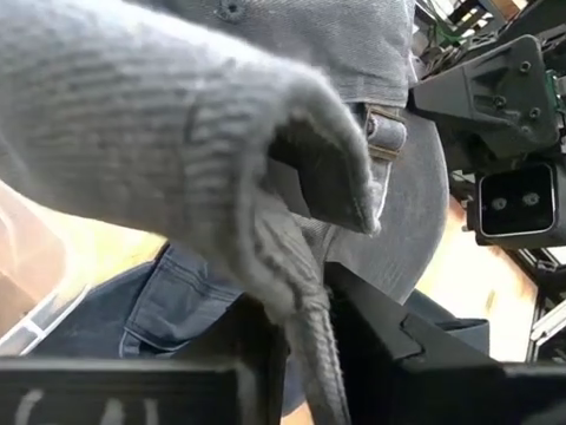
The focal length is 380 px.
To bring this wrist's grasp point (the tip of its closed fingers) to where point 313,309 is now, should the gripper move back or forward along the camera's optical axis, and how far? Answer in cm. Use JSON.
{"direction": "back", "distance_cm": 4.3}

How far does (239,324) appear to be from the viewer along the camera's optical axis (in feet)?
0.22

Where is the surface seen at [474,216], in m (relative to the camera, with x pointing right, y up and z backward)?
(0.128, -0.003, -0.257)

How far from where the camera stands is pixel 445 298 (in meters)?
0.53

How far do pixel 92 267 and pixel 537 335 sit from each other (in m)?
0.64

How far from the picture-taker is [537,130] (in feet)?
0.65

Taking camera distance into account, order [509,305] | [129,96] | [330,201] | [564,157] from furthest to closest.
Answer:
1. [509,305]
2. [564,157]
3. [330,201]
4. [129,96]

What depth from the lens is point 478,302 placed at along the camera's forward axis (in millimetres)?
567

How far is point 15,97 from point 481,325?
48.4cm

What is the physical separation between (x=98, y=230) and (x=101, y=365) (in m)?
0.34

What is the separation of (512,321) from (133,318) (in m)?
0.56

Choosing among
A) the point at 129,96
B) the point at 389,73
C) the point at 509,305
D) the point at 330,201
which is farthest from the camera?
the point at 509,305

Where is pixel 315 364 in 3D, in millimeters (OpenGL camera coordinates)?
(6, -26, -65)

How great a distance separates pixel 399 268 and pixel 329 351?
0.11 m

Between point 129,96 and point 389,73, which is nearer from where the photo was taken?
point 129,96

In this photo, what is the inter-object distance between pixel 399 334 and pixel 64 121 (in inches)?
2.65

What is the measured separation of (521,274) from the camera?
2.146 feet

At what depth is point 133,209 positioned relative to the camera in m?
0.07

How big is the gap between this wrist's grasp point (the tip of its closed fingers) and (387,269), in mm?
69

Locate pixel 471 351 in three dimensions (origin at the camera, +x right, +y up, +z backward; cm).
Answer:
(3.1, -2.3, -6.2)

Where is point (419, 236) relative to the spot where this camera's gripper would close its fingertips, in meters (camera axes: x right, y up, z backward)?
(0.054, 0.009, -0.064)

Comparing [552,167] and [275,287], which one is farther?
[552,167]

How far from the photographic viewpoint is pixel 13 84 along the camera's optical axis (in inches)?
2.48

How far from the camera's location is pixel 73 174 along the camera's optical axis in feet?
0.22

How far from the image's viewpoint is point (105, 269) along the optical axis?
334 mm

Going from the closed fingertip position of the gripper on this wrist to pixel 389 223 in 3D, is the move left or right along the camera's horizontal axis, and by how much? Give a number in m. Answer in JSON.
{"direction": "right", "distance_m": 0.038}

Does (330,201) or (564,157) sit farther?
(564,157)
